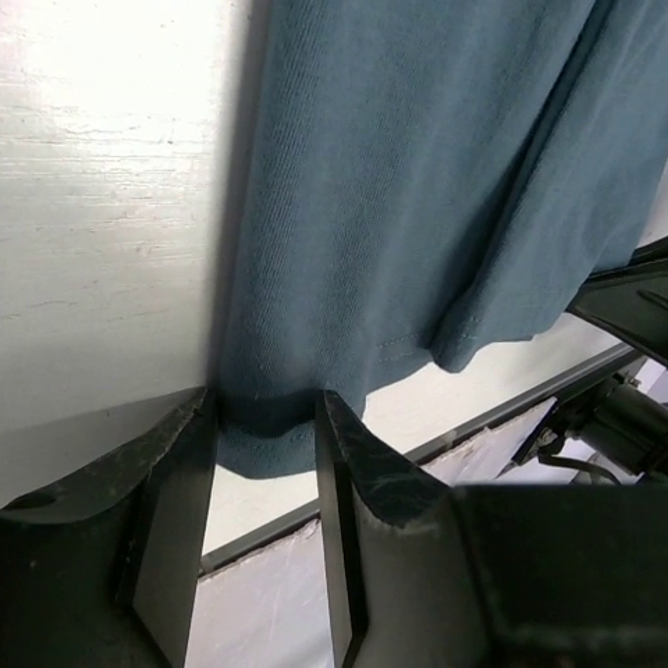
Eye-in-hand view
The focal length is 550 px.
How far must I translate sideways so my jaws align with the blue cloth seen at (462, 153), in millimeters? Positive means right. Answer: +54
How much further along its pointing direction must the tool tip go to reach the level of the blue cloth, in millimeters? Answer: 53
